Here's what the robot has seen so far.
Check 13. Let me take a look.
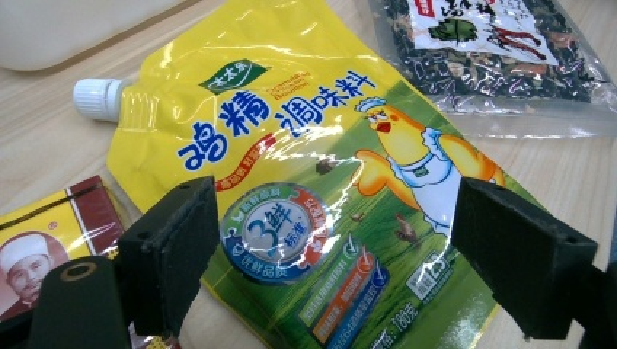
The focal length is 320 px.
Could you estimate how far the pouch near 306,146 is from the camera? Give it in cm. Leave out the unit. 14.2
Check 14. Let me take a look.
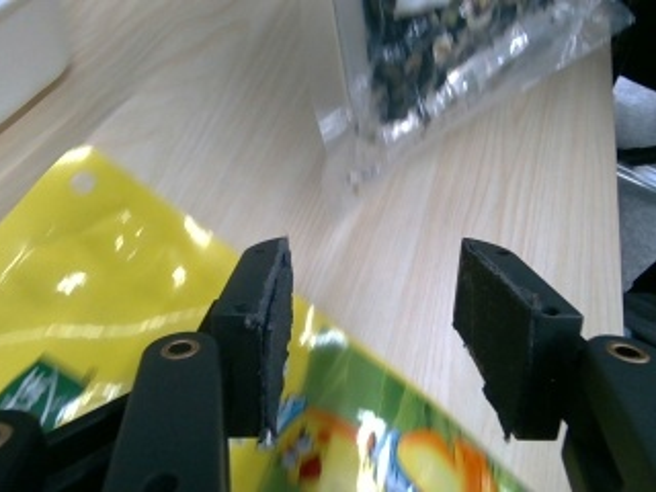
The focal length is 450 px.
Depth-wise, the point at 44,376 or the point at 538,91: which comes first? point at 44,376
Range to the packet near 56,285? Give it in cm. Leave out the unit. 14.3
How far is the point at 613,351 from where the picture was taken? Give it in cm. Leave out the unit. 6.6
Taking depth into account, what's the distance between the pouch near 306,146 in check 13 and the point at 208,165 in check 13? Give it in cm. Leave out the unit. 4.4
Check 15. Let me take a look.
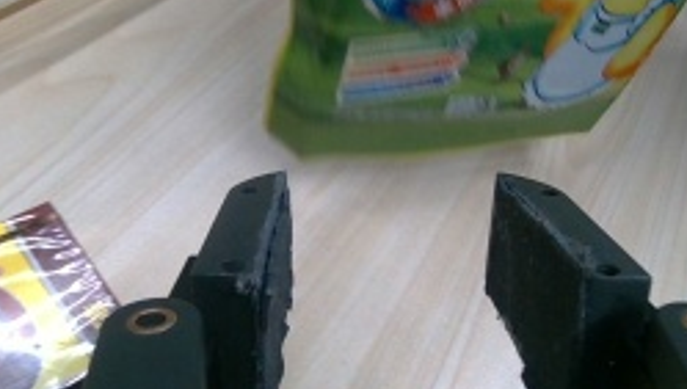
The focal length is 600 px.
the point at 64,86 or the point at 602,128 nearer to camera point at 64,86
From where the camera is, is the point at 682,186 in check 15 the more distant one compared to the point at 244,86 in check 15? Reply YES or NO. YES
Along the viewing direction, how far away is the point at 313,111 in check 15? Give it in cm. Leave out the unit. 19.4
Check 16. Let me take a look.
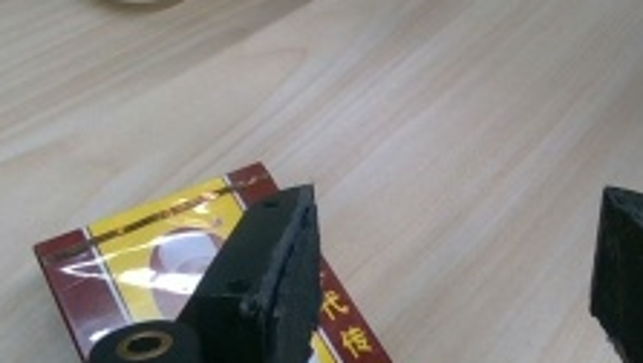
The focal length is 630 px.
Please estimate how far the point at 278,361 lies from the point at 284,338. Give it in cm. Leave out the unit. 0.4
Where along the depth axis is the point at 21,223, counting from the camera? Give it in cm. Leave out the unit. 18.4
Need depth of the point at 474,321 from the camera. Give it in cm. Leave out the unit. 18.1
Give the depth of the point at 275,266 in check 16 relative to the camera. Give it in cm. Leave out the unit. 8.1
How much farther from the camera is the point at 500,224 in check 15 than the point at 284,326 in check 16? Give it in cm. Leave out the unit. 2.1
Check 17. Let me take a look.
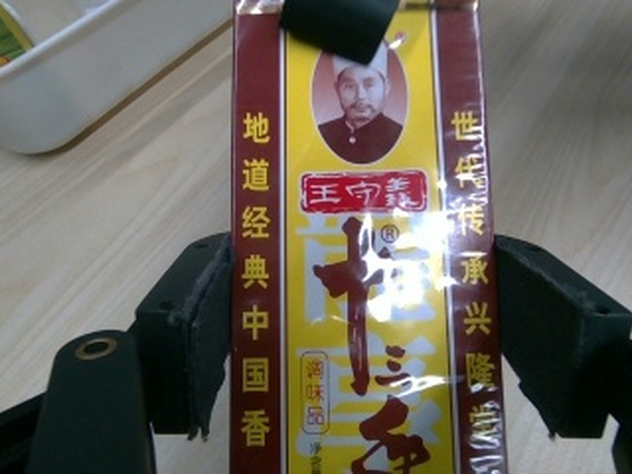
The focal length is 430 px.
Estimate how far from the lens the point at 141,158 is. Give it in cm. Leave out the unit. 20.5
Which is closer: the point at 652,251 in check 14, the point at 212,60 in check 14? point at 212,60 in check 14
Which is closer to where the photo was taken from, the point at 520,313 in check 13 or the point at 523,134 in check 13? point at 520,313 in check 13
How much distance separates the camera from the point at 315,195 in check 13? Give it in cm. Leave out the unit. 13.0
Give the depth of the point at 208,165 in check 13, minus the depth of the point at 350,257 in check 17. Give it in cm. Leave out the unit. 5.4
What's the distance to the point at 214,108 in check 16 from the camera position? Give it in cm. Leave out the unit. 21.7
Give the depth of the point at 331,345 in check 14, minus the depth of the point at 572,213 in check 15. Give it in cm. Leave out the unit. 6.5
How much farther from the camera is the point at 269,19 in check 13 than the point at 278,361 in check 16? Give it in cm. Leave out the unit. 10.9
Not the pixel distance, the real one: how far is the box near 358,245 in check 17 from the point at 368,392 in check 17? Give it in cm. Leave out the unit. 2.9
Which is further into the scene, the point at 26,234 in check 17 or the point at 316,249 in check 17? point at 26,234 in check 17
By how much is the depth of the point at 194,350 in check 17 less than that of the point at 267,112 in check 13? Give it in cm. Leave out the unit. 8.2
